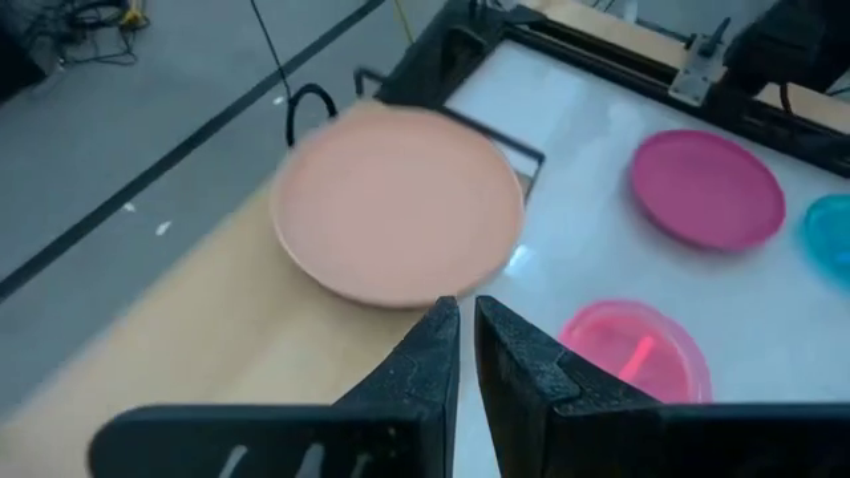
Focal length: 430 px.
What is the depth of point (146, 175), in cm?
164.9
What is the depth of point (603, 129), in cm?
65.1
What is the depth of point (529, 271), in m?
0.524
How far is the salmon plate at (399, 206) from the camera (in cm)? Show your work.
Physical size: about 22.1 cm
Edges: (290, 154), (505, 261)
Apparent size = sqrt((505 - 290)^2 + (261 - 154)^2) = 240 px
Depth = focal length * physical size / apparent size = 430 * 22.1 / 240 = 39.6 cm
